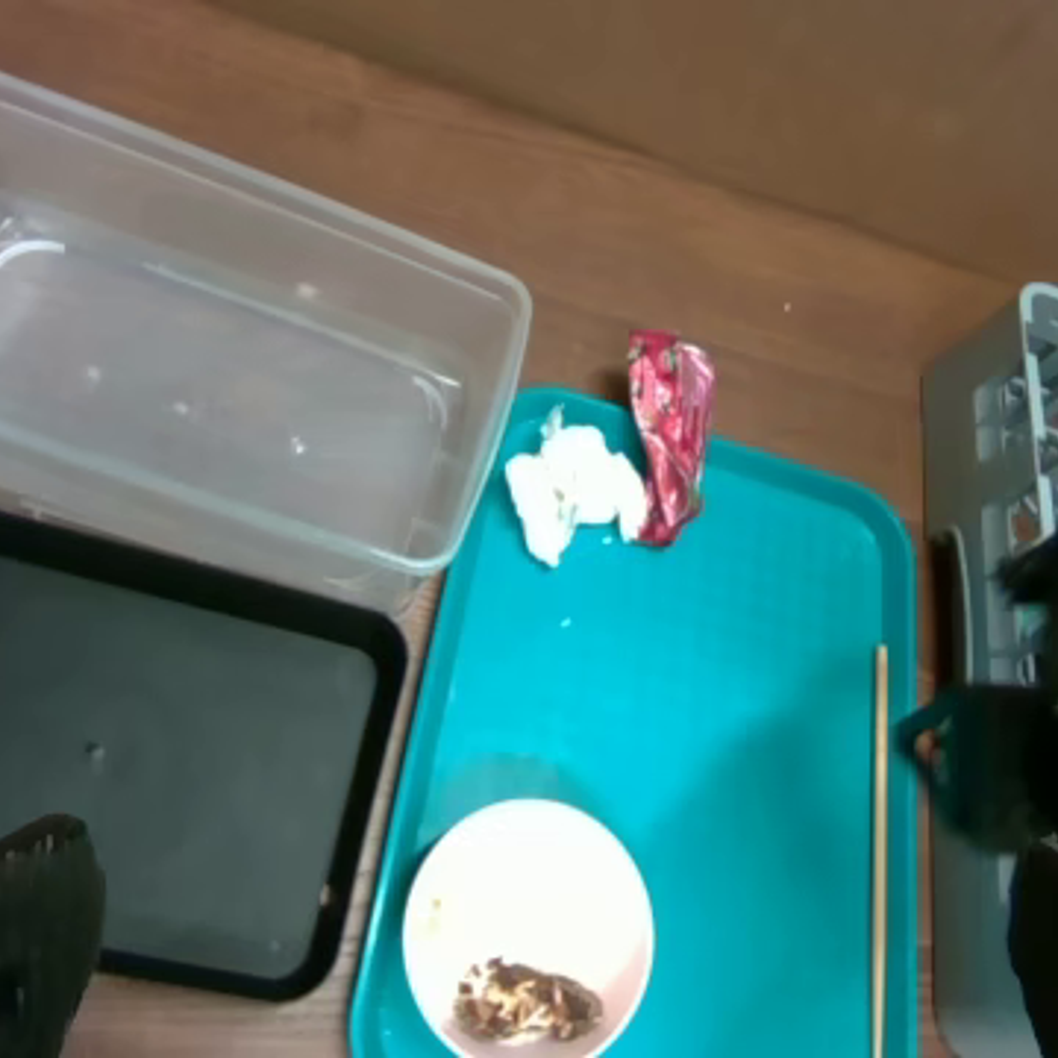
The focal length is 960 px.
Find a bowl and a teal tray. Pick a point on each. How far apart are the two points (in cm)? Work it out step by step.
Bowl: pixel (530, 894), depth ≈ 48.1 cm
Teal tray: pixel (648, 680), depth ≈ 56.3 cm
Gap across the image ≈ 11.6 cm
Depth gap = 56.3 - 48.1 = 8.2 cm
Straight-line distance = √(gap across the image² + depth gap²) = √(11.6² + 8.2²) = 14.2 cm
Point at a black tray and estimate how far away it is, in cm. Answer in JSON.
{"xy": [13, 671], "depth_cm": 45.9}
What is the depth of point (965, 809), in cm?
39.1
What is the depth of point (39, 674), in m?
0.462
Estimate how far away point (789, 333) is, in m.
0.713
